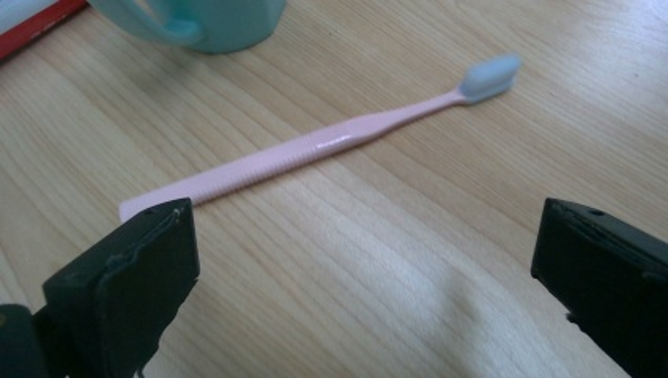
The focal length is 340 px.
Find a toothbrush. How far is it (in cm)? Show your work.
Pixel: (487, 82)
Opposite edges: (122, 221), (518, 67)
Size in the image = √((518 − 122)² + (221 − 67)²) = 425 px
True size ≈ 18.8 cm
Distance from the camera = focal length × true size / size in the image = 340 × 18.8 / 425 = 15.0 cm
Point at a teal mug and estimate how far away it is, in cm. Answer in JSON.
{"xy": [216, 27], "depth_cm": 16.7}
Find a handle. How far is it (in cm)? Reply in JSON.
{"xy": [181, 32], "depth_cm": 15.6}
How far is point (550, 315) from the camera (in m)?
0.123
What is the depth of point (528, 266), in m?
0.131
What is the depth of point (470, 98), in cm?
16.1
